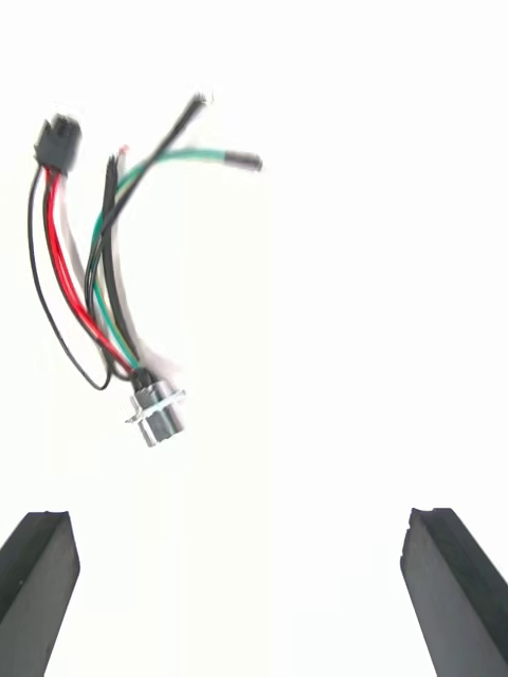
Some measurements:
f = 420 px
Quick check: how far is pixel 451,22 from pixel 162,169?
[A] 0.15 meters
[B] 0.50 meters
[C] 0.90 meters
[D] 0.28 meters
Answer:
[A] 0.15 meters
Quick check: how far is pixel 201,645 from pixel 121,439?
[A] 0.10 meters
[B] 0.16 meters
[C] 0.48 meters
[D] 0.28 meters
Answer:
[B] 0.16 meters
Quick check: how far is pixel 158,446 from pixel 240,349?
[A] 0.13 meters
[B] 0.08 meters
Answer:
[B] 0.08 meters
